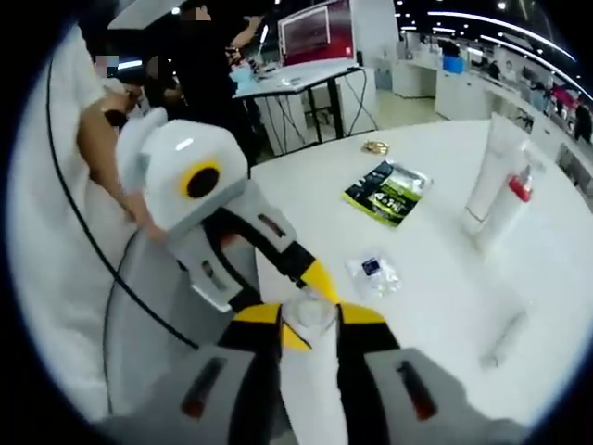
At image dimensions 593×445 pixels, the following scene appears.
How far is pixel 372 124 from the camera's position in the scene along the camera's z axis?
1.919 metres

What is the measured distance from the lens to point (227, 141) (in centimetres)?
9.7

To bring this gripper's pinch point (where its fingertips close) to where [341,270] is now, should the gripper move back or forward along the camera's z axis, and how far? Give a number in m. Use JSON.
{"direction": "forward", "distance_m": 0.124}

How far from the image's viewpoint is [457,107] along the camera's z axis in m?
1.742

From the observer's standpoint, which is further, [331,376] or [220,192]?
[331,376]

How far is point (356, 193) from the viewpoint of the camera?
33.5 centimetres

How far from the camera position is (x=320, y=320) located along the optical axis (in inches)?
4.07

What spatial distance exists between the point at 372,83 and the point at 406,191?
1.855 meters

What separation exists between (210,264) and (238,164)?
73mm

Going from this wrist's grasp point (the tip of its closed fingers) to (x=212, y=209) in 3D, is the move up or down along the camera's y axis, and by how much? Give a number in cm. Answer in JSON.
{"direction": "up", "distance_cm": 6.1}

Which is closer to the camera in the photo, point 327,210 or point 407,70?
point 327,210

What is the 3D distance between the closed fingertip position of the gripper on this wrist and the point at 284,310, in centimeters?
3.2

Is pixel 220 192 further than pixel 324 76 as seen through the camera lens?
No

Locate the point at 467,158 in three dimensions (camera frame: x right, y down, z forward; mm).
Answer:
(399, -146, 349)

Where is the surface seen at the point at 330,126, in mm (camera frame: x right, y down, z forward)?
(251, -1039, 2051)

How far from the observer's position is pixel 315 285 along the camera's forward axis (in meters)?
0.136

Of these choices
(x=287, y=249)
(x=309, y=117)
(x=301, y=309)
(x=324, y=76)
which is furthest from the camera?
(x=309, y=117)

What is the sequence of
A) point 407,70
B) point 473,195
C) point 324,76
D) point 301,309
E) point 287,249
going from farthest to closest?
1. point 407,70
2. point 324,76
3. point 473,195
4. point 287,249
5. point 301,309

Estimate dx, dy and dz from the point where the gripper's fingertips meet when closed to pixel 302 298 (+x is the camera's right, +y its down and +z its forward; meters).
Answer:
(-0.015, -0.005, -0.016)

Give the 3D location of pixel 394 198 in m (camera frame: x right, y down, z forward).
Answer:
(0.148, -0.031, 0.311)

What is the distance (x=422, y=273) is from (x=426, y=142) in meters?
0.374

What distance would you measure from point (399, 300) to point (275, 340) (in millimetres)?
193

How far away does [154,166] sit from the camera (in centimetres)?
7.5

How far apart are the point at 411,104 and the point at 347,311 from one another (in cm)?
354.4

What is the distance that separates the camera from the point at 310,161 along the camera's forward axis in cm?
43.7

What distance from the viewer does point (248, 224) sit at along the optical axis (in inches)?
5.63

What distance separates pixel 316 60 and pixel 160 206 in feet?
2.121
